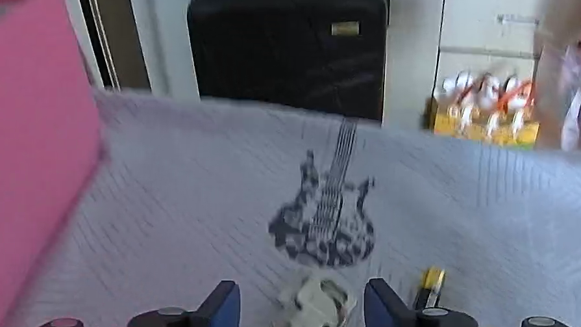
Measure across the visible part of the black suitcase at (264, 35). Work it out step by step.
True size ≈ 34.7 cm
Edge pixels: (188, 30), (386, 43)
Size in the image = sqrt((386 - 188)^2 + (43 - 30)^2) = 198 px
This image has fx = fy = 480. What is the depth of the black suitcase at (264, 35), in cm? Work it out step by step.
Distance = focal length * true size / size in the image = 480 * 34.7 / 198 = 84.1 cm
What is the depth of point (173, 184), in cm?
24.8
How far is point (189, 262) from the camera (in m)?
0.213
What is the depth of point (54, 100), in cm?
20.7
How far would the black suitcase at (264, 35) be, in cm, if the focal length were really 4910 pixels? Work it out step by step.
Distance = focal length * true size / size in the image = 4910 * 34.7 / 198 = 860.5 cm
